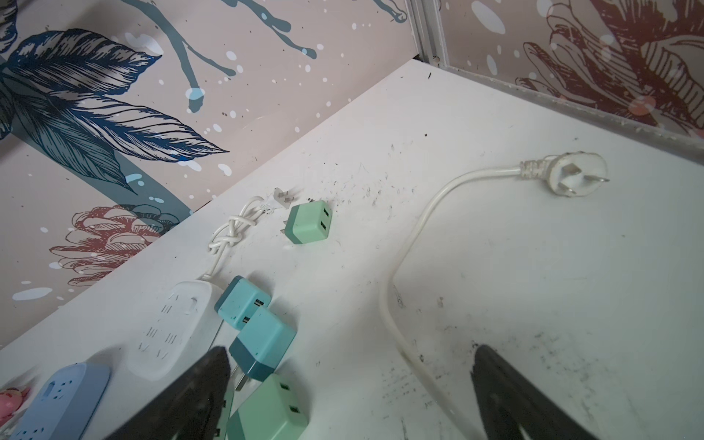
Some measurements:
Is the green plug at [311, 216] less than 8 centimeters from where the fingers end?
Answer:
no
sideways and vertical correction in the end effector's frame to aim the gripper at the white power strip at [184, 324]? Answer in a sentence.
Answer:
Move the gripper 17.3 centimeters to the left and 12.6 centimeters down.
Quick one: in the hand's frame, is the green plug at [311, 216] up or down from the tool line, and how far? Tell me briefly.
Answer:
Move 3.8 centimeters down.
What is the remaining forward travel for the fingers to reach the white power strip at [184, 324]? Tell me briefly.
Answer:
Roughly 12.4 centimeters ahead of the tips.
